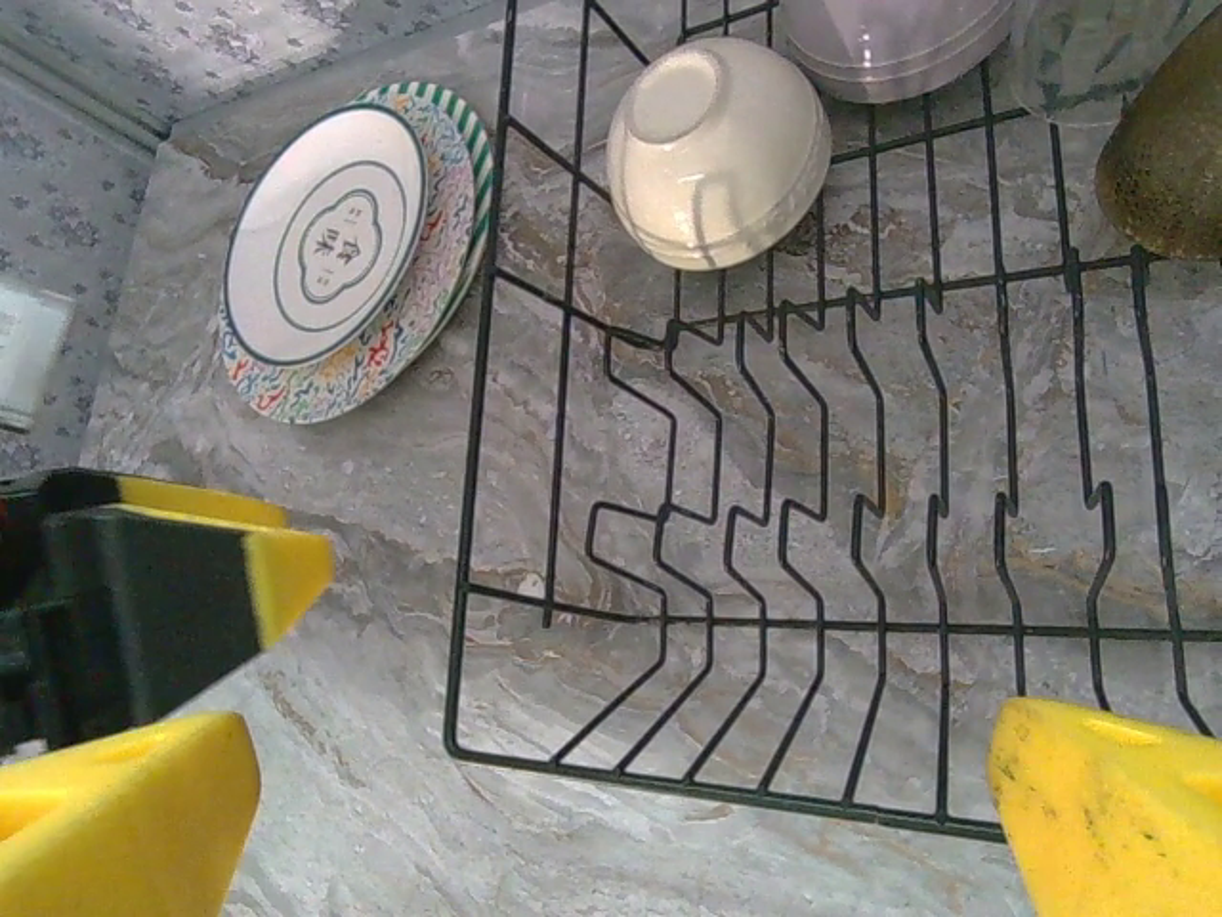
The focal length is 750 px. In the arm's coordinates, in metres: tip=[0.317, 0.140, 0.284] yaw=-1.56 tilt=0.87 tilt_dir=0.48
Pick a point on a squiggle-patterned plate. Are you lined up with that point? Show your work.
Squiggle-patterned plate: at (411, 316)
Going straight down, the gripper lands at: (915, 707)
Gap right in the picture ≈ -0.280 m
Gap up in the picture ≈ 0.251 m
Picture right, in the arm's axes = (cos(yaw), sin(yaw)) = (cos(-1.56), sin(-1.56)) = (0.011, -1.000)
Picture up, in the arm's axes = (-sin(yaw), cos(yaw)) = (1.000, 0.011)
Move = gap right × picture right + gap up × picture up = -0.280 × (0.011, -1.000) + 0.251 × (1.000, 0.011) = (0.248, 0.283) m
Target = tip + move = (0.317, 0.140) + (0.248, 0.283) = (0.565, 0.423) m
Length of the move = √(0.248² + 0.283²) = 0.376 m
Lined up (within 0.02 m)? 0.376 ≥ 0.02, so no
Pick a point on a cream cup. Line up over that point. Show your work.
Cream cup: at (720, 149)
Going straight down, the gripper lands at: (915, 707)
Gap right in the picture ≈ -0.039 m
Gap up in the picture ≈ 0.240 m
Picture right, in the arm's axes = (cos(yaw), sin(yaw)) = (cos(-1.56), sin(-1.56)) = (0.011, -1.000)
Picture up, in the arm's axes = (-sin(yaw), cos(yaw)) = (1.000, 0.011)
Move = gap right × picture right + gap up × picture up = -0.039 × (0.011, -1.000) + 0.240 × (1.000, 0.011) = (0.240, 0.042) m
Target = tip + move = (0.317, 0.140) + (0.240, 0.042) = (0.557, 0.182) m
Length of the move = √(0.240² + 0.042²) = 0.244 m
Lined up to begin with (within 0.02 m)? 0.244 ≥ 0.02, so no
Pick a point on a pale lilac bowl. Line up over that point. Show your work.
Pale lilac bowl: at (898, 39)
Going straight down, the gripper lands at: (915, 707)
Gap right in the picture ≈ 0.040 m, after correcting for the viewing angle (in raw pixels, the point is left of the landing spot)
Gap up in the picture ≈ 0.282 m
Picture right, in the arm's axes = (cos(yaw), sin(yaw)) = (cos(-1.56), sin(-1.56)) = (0.011, -1.000)
Picture up, in the arm's axes = (-sin(yaw), cos(yaw)) = (1.000, 0.011)
Move = gap right × picture right + gap up × picture up = 0.040 × (0.011, -1.000) + 0.282 × (1.000, 0.011) = (0.282, -0.037) m
Target = tip + move = (0.317, 0.140) + (0.282, -0.037) = (0.599, 0.103) m
Length of the move = √(0.282² + (-0.037)²) = 0.284 m
Lined up to begin with (within 0.02 m)? 0.284 ≥ 0.02, so no
